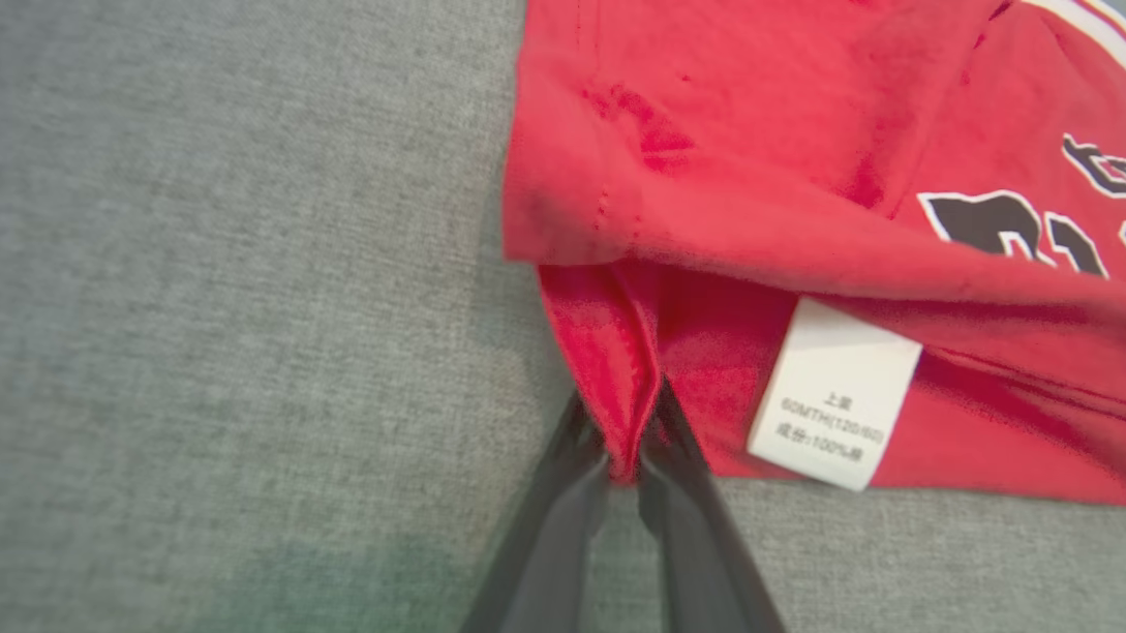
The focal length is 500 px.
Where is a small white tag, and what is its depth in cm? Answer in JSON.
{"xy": [844, 368], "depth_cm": 9.7}
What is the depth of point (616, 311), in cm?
9.6
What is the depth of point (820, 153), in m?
0.139
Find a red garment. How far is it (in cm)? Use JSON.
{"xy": [766, 143], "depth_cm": 13.5}
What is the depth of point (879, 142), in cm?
14.4
